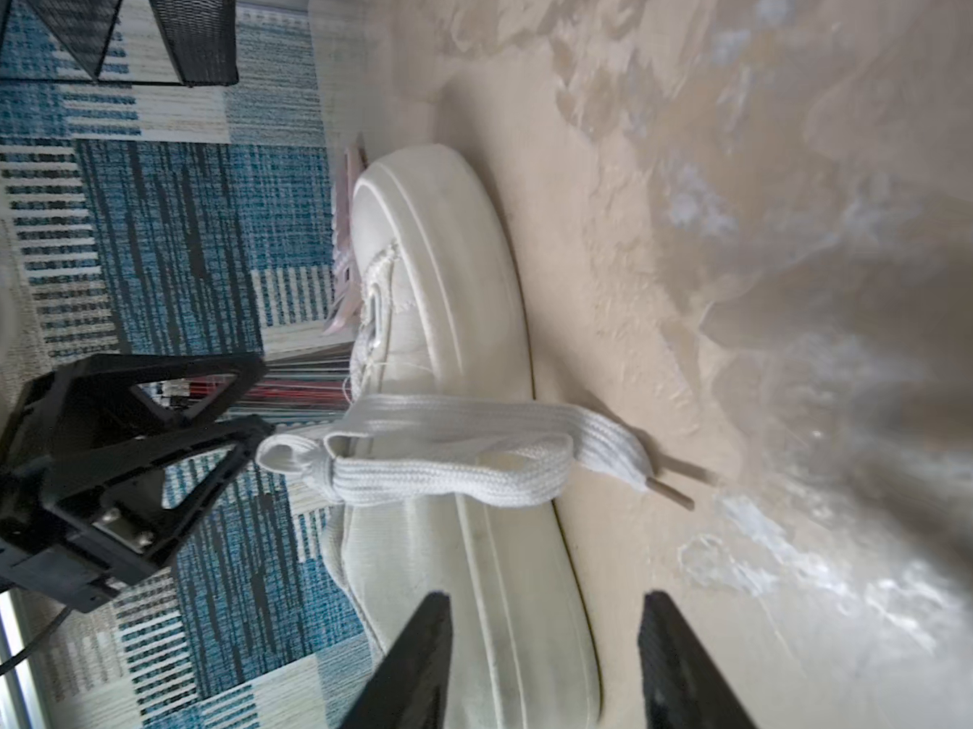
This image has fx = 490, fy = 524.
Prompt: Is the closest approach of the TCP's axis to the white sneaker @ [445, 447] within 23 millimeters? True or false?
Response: False.

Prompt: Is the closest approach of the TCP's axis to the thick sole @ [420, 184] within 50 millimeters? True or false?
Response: False.

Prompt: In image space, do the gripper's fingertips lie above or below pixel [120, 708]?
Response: Above.

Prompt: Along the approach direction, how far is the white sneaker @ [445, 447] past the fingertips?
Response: 7.7 centimeters.

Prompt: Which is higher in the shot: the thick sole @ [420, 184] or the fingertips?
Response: The thick sole @ [420, 184].

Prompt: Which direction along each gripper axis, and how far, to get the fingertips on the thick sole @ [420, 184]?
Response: Left by 4.8 centimeters, up by 5.4 centimeters and forward by 14.1 centimeters.

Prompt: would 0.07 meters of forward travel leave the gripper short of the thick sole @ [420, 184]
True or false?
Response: True.

